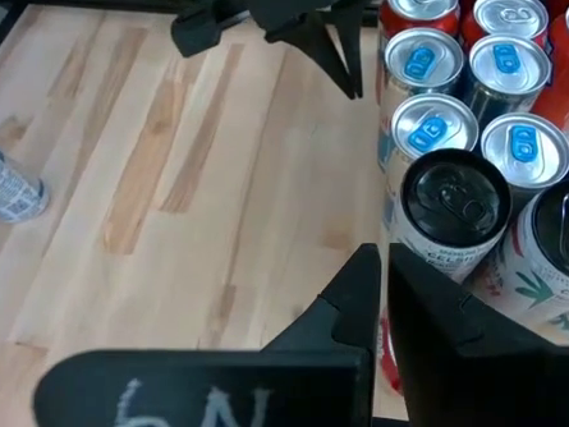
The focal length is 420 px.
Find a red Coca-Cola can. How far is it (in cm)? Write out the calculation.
Pixel: (509, 12)
Endpoints: (464, 21), (548, 17)
Apparent span = sqrt((548 - 464)**2 + (21 - 17)**2) = 84 px
Physical span ~ 6.1 cm
Depth = focal length * physical span / apparent span = 420 * 6.1 / 84 = 30.5 cm
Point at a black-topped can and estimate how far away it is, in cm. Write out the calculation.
Pixel: (452, 209)
Endpoints: (404, 179), (498, 238)
Apparent span = sqrt((498 - 404)**2 + (238 - 179)**2) = 111 px
Physical span ~ 5.4 cm
Depth = focal length * physical span / apparent span = 420 * 5.4 / 111 = 20.4 cm
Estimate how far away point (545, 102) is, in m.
0.343
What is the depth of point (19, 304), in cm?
38.9
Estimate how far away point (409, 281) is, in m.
0.081
